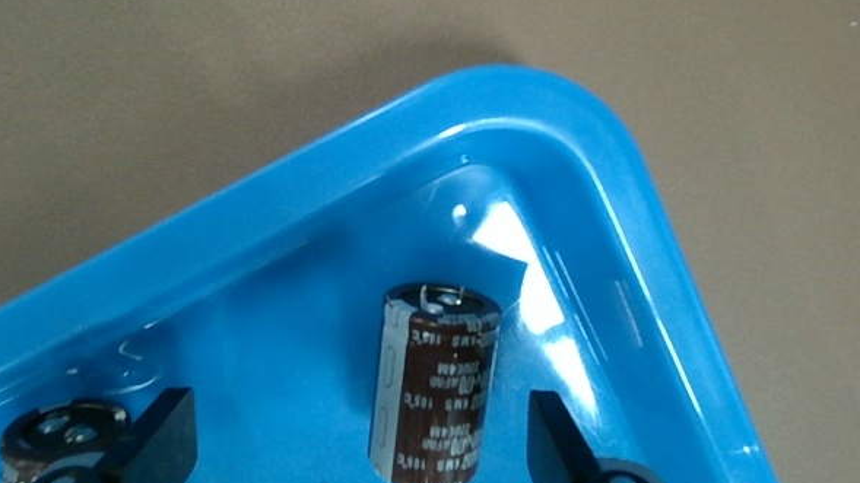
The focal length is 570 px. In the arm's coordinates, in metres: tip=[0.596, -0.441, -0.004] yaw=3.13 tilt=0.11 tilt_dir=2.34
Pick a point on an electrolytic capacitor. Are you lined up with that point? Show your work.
Electrolytic capacitor: pixel (440, 329)
Spot straight below the gripper: (362, 421)
Gap right in the image ≈ 0.020 m
Gap up in the image ≈ 0.038 m
Image right, in the arm's axes = (cos(yaw), sin(yaw)) = (cos(3.13), sin(3.13)) = (-1.000, 0.012)
Image up, in the arm's axes = (-sin(yaw), cos(yaw)) = (-0.012, -1.000)
Move = gap right × image right + gap up × image up = 0.020 × (-1.000, 0.012) + 0.038 × (-0.012, -1.000) = (-0.020, -0.038) m
New position = tip + move = (0.596, -0.441) + (-0.020, -0.038) = (0.576, -0.479) m
Distance to move = √((-0.020)² + (-0.038)²) = 0.043 m
Lined up (within 0.02 m)? 0.043 ≥ 0.02, so no
